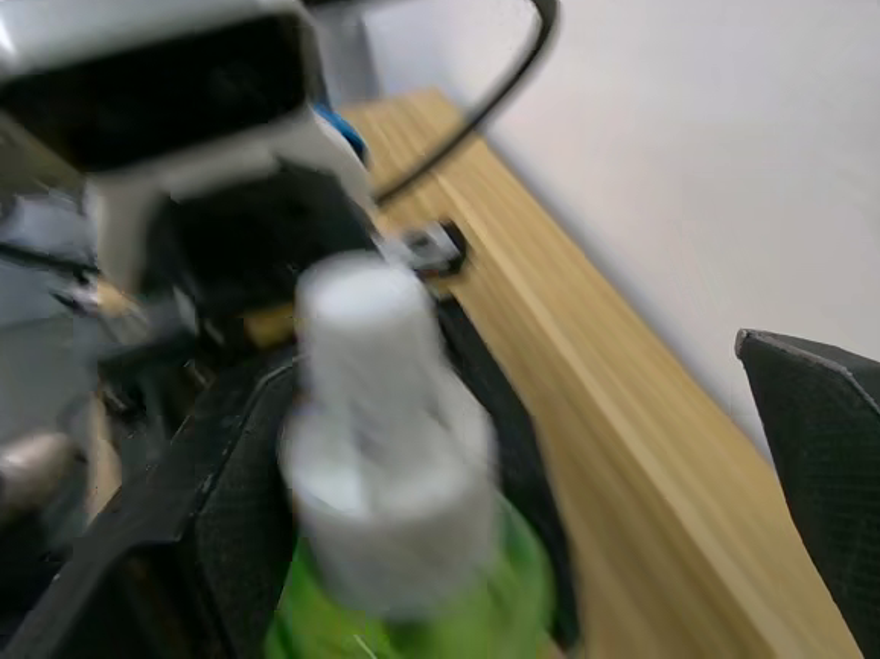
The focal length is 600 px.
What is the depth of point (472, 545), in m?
0.077
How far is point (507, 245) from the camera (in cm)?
35.9
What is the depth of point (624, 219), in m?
0.357
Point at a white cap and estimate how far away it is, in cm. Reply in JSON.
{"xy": [387, 446], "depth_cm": 6.9}
